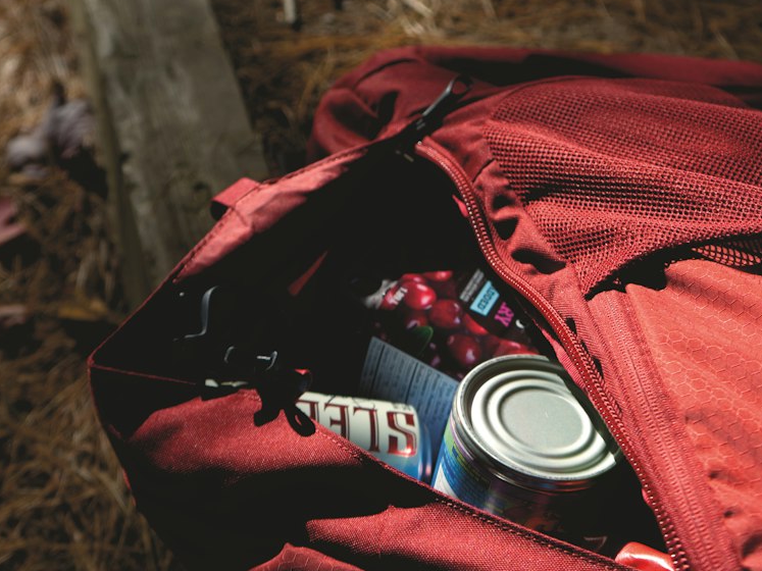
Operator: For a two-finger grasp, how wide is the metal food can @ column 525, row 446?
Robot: 76 mm
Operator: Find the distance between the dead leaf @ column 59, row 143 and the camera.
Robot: 852 mm
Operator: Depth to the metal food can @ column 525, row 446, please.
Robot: 489 mm
